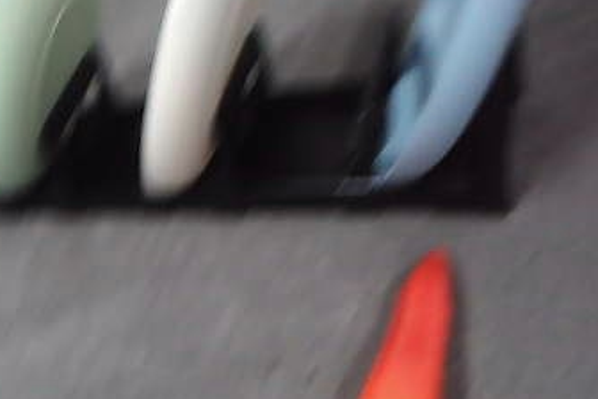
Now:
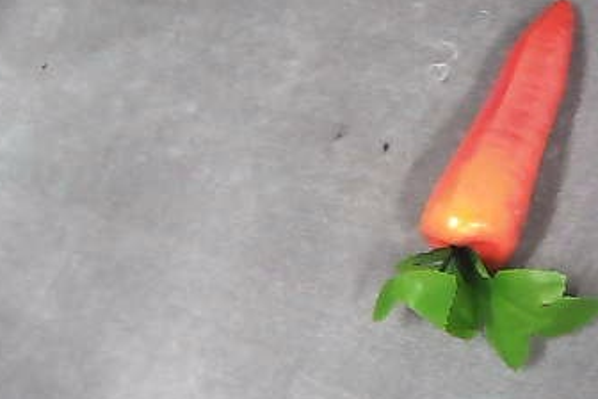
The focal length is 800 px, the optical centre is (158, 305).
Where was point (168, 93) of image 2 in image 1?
[119, 348]
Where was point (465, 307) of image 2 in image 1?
out of view
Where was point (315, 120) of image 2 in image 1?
[250, 358]
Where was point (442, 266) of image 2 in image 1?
out of view
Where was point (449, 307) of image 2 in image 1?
out of view
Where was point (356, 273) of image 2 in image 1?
out of view
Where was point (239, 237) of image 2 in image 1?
out of view
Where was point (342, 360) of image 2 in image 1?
out of view
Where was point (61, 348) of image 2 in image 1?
out of view
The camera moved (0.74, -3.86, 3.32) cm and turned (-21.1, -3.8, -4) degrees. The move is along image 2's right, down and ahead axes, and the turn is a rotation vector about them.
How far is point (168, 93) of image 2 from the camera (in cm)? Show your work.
Match in image 1: (119, 348)
Lens distortion: small
With the camera's turn undone = (119, 348) rotated by (21.1, 3.8, 4) degrees = (180, 44)
Parallax in y = 44 − 93 = -49 px
Pixels from centre = 44 − 305 = -261 px
Depth = (focal length × move down − pixels from centre × move ahead) / parallax = (800 × (-3.86) − (-261) × 3.32) / (-49) = (-3088 − (-866.52)) / (-49) = -2221.48 / (-49) = 45.3 cm
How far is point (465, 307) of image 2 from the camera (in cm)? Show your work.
Match in image 1: out of view, so can't triangulate
Estimated depth ≈ 31.6 cm
